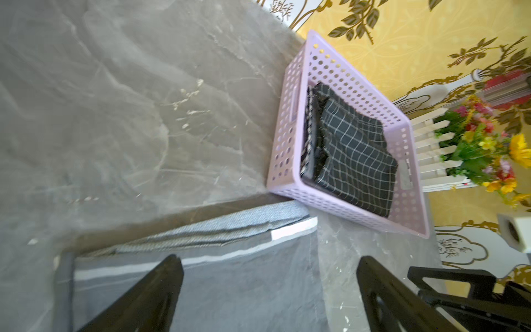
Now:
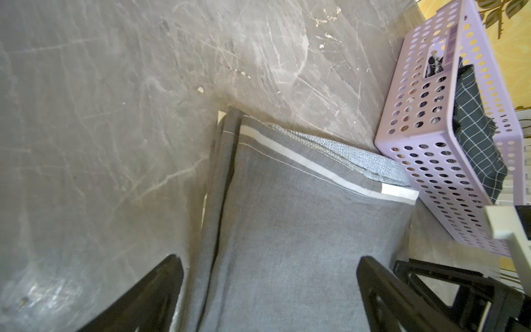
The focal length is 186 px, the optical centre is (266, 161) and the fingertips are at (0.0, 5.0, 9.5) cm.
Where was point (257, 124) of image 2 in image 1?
[93, 263]
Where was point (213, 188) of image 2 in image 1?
out of view
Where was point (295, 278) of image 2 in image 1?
out of view
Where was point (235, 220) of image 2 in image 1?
out of view
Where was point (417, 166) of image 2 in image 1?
[305, 198]
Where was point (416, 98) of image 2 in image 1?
[286, 142]
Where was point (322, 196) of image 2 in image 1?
[202, 278]
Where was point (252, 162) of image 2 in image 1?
[97, 297]
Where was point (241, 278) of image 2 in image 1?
out of view
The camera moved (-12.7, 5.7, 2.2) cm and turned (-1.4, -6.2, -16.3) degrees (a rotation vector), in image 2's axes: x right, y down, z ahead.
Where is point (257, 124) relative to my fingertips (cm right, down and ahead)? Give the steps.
Match in image 1: (93, 263)
Lens distortion: small
With the camera's turn undone = (93, 263) rotated by (1.4, 6.2, 16.3) degrees = (110, 204)
Shift in x = 110 - 257 = -147 px
Pixels from centre = 110 - 266 = -156 px
Depth = (focal length × move right - pixels from centre × move ahead) / shift = (186 × (-12.7) - (-156) × 2.2) / (-147) = (-2362.2 - (-343.2)) / (-147) = -2019 / (-147) = 13.7 cm
Right of the camera ≈ -0.7 cm
Down from the camera ≈ -2.5 cm
From the fingertips = (right, down, depth) - fingertips = (-0.7, -2.5, 13.7) - (0.0, 5.0, 9.5) = (-0.7, -7.5, 4.2) cm
If I closed now, would that point be between the fingertips? no
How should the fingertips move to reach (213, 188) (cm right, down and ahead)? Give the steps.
Match in image 1: out of view, so can't triangulate
Depth ≈ 13.4 cm
Right of the camera = (x - centre x) × depth / focal length = (213 - 266) × 13.4 / 186 = -3.8 cm
Down from the camera = (y - centre y) × depth / focal length = (188 - 161) × 13.4 / 186 = 1.9 cm
From the fingertips = (right, down, depth) - fingertips = (-3.8, 1.9, 13.4) - (0.0, 5.0, 9.5) = (-3.8, -3.1, 3.9) cm
If I closed now, would that point be between the fingertips? no
